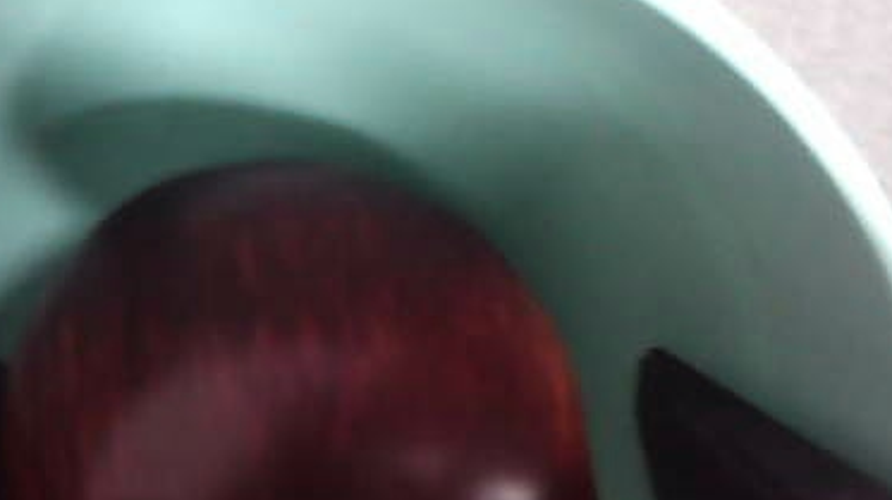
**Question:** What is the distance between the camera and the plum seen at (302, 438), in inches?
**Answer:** 3.4

